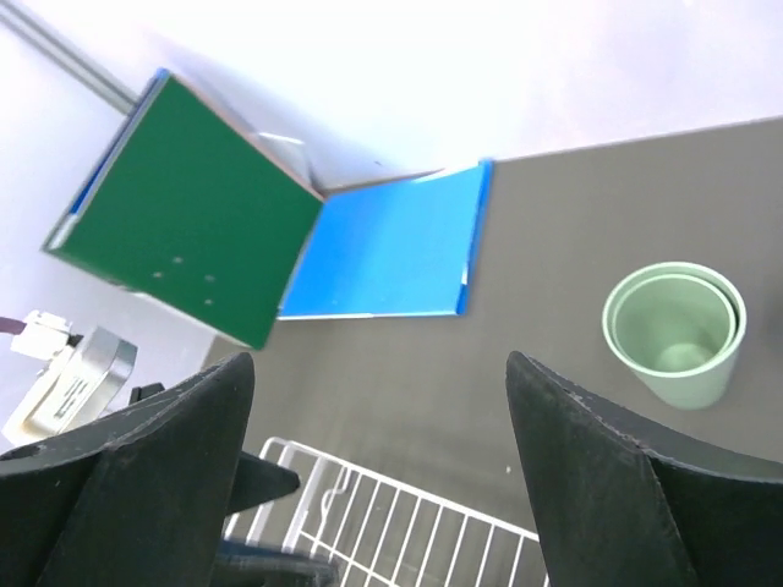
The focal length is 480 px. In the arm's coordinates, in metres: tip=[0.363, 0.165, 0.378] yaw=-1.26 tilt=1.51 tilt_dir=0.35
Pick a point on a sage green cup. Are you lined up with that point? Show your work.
Sage green cup: pixel (673, 321)
Spot straight below the gripper: (615, 536)
Error right in the picture ≈ 0.098 m
Error up in the picture ≈ 0.149 m
Picture right, in the arm's axes = (cos(yaw), sin(yaw)) = (cos(-1.26), sin(-1.26)) = (0.306, -0.952)
Picture up, in the arm's axes = (-sin(yaw), cos(yaw)) = (0.952, 0.306)
Move = error right × picture right + error up × picture up = 0.098 × (0.306, -0.952) + 0.149 × (0.952, 0.306) = (0.172, -0.048) m
Goal = tip + move = (0.363, 0.165) + (0.172, -0.048) = (0.535, 0.117) m
Length of the move = √(0.172² + (-0.048)²) = 0.179 m
Lined up (within 0.02 m)? 0.179 ≥ 0.02, so no
